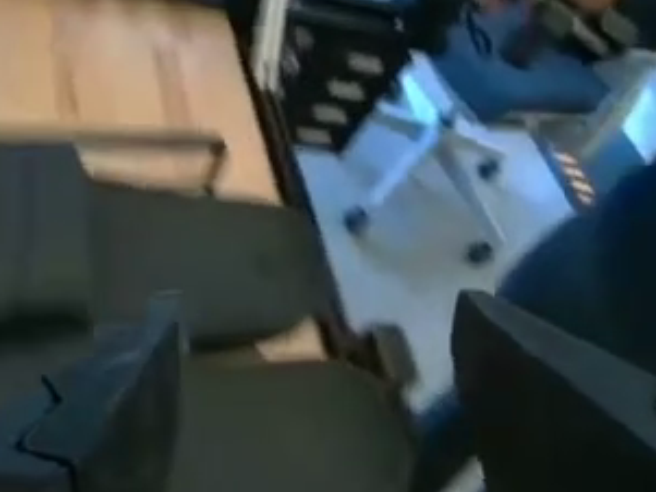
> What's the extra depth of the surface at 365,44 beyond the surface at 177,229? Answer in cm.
53.0
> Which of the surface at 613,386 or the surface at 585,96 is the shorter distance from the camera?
surface at 613,386
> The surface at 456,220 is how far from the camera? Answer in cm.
222.0
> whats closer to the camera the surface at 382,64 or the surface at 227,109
surface at 227,109
